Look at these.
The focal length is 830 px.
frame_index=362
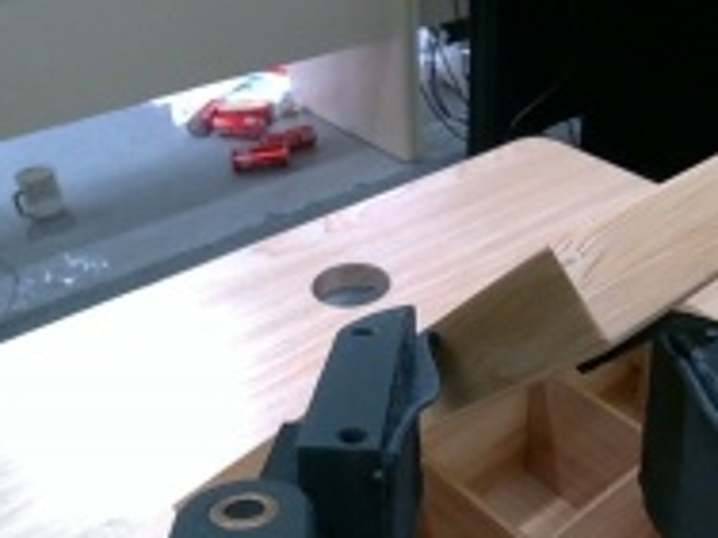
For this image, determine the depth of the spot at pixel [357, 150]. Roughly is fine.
It's about 7 ft away.
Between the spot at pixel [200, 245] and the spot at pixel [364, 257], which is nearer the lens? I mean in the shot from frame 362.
The closer one is the spot at pixel [364, 257].
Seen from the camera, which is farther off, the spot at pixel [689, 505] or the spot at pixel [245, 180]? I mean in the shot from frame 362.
The spot at pixel [245, 180] is the farther one.
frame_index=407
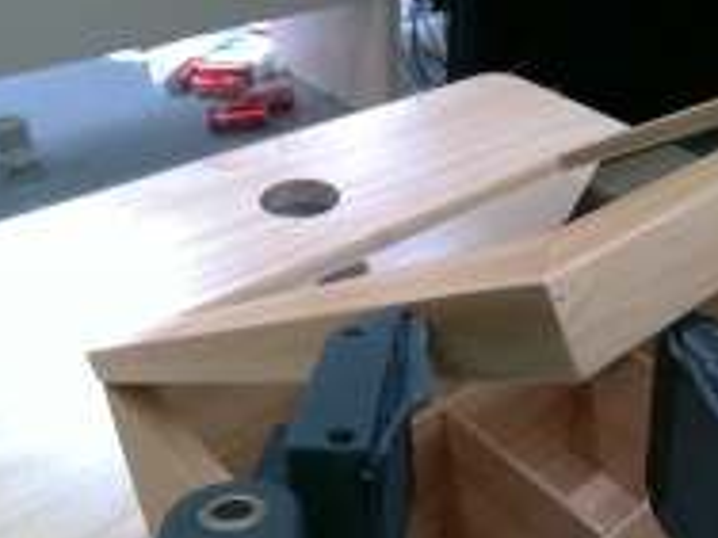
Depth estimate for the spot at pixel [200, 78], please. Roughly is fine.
The camera is 8 ft from the spot at pixel [200, 78].
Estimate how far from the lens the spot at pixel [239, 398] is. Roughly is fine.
The spot at pixel [239, 398] sits about 1 ft away.
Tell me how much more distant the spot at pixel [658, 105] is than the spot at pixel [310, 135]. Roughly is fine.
About 3 ft further away.
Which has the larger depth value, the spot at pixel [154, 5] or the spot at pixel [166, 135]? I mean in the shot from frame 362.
I think the spot at pixel [166, 135].
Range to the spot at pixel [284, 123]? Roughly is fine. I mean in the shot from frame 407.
It's about 7 ft away.
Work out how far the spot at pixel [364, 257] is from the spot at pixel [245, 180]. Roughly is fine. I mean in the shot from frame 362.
Around 5 ft, point to point.
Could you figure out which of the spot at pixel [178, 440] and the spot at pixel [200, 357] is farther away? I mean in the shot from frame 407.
the spot at pixel [178, 440]
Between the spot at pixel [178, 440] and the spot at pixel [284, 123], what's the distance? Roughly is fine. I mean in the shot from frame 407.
Straight line: 7 ft.
